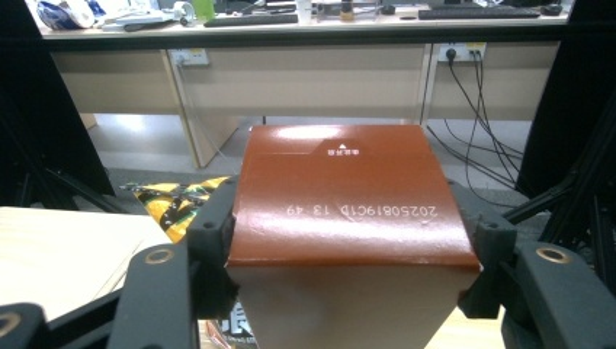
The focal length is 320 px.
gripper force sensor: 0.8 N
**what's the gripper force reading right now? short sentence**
The gripper force sensor reads 0.8 N.

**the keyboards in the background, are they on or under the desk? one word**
On

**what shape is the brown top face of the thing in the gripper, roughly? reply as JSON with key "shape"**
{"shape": "trapezoid"}

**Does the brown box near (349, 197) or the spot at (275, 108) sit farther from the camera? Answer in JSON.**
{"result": "spot at (275, 108)"}

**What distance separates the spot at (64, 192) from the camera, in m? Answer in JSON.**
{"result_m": 1.4}

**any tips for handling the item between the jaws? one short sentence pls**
Grip it gently from both sides so the packaging doesn't get crushed.

